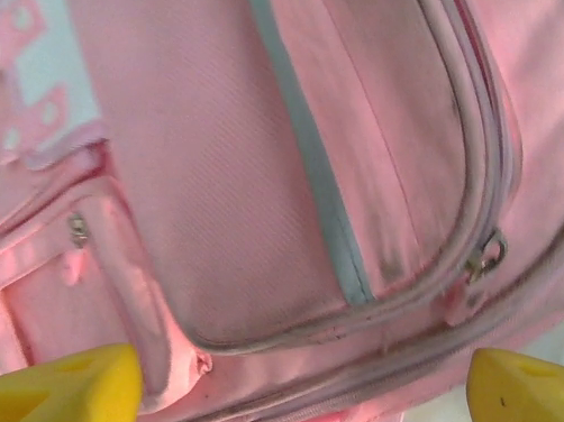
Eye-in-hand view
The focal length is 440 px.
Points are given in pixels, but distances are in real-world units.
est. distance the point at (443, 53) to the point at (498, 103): 2.0 centimeters
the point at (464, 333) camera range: 13.7 centimeters
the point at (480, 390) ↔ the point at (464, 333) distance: 5.2 centimeters
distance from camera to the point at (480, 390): 8.8 centimeters
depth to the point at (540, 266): 12.6 centimeters
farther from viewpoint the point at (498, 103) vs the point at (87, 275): the point at (87, 275)
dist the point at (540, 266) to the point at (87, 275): 20.0 centimeters
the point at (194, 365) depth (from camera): 20.3 centimeters
